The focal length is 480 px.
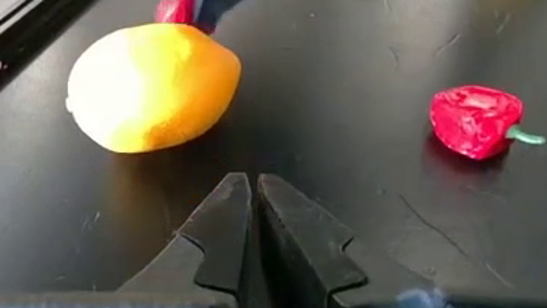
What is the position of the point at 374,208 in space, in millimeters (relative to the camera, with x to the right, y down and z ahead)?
(41, 22, 206)

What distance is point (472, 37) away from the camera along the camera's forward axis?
292 mm

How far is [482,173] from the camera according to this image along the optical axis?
21.8 centimetres

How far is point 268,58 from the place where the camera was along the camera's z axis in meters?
0.282

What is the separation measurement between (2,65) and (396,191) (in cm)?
24.4

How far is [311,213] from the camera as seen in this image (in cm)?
8.5

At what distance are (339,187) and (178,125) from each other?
75 millimetres

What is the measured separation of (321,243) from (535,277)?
0.465 ft

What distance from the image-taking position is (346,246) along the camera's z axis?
0.242 feet

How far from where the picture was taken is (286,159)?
0.738 feet

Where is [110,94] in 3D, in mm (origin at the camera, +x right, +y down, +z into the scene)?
(-69, -25, 194)

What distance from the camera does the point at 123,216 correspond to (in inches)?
7.97

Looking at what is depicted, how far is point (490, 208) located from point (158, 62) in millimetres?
147

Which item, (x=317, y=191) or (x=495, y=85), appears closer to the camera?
(x=317, y=191)

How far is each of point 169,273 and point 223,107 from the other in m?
0.168

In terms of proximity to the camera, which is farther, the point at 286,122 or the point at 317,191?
the point at 286,122

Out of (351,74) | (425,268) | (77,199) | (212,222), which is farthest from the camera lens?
(351,74)

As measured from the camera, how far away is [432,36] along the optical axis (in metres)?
0.295

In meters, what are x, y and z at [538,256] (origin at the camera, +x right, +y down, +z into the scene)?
(0.095, 0.037, 0.190)

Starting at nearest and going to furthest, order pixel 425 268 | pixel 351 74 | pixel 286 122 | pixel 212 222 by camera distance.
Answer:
1. pixel 212 222
2. pixel 425 268
3. pixel 286 122
4. pixel 351 74

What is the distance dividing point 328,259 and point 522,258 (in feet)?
0.485

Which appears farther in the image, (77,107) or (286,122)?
(286,122)

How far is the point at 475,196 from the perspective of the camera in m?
0.210
